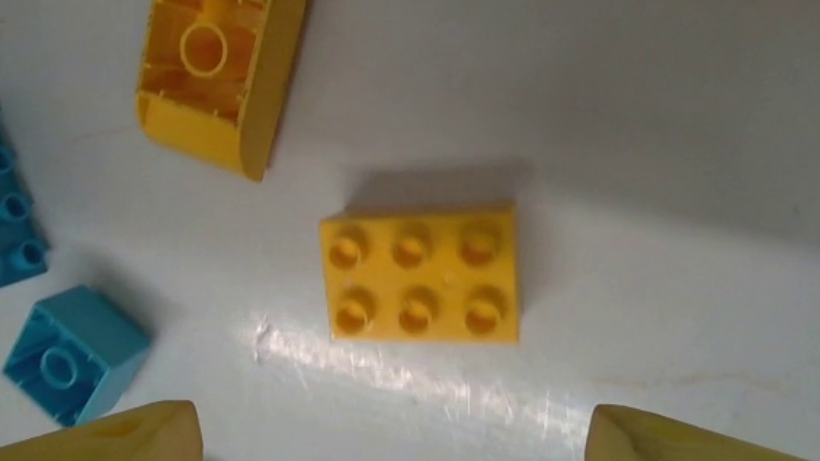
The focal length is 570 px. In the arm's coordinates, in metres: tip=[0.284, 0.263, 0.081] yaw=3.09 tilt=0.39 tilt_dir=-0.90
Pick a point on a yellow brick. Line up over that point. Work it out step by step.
Yellow brick: pixel (419, 274)
Where the gripper would land: (444, 333)
Gap right in the picture ~ -0.007 m
Gap up in the picture ~ 0.015 m
Picture right, in the arm's axes = (cos(yaw), sin(yaw)) = (cos(3.09), sin(3.09)) = (-0.999, 0.052)
Picture up, in the arm's axes = (-sin(yaw), cos(yaw)) = (-0.052, -0.999)
Move = gap right * picture right + gap up * picture up = -0.007 * (-0.999, 0.052) + 0.015 * (-0.052, -0.999) = (0.006, -0.015) m
Goal = tip + move = (0.284, 0.263) + (0.006, -0.015) = (0.290, 0.248) m
Length of the move = sqrt(0.006**2 + (-0.015)**2) = 0.016 m
Lined up already (within 0.02 m)? 0.016 < 0.02, so yes
